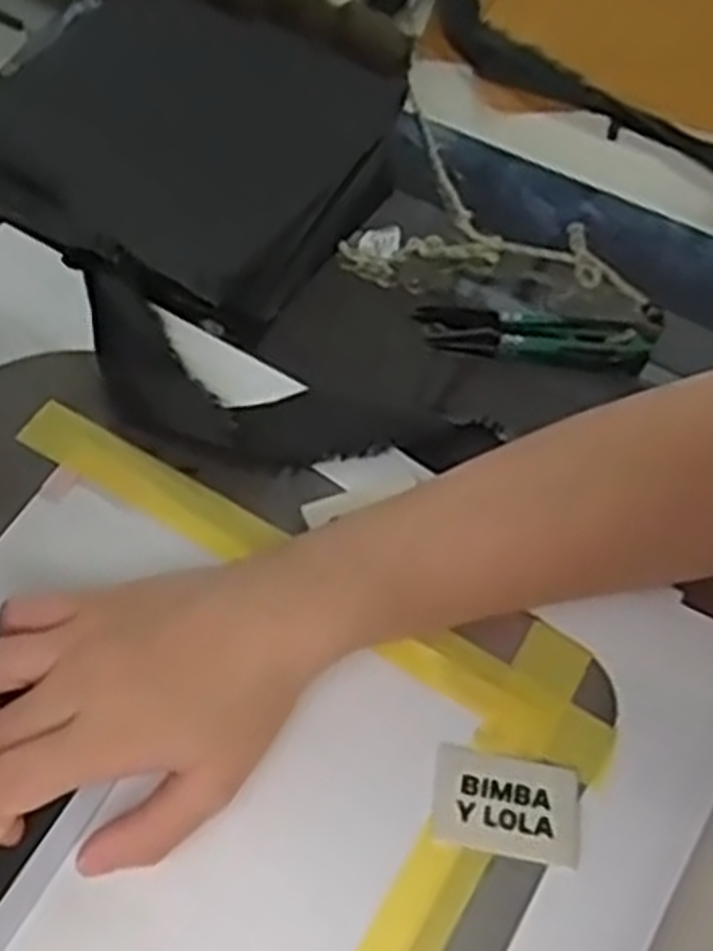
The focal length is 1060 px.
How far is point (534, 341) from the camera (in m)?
0.471
